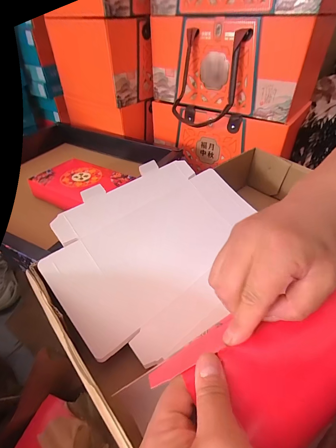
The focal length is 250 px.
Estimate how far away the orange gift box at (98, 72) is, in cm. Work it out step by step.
Endpoints: (140, 17), (140, 141)
Actual size ≈ 34.1 cm
Apparent size = 141 - 17 = 124 px
Distance = focal length × actual size / apparent size = 250 × 34.1 / 124 = 68.8 cm
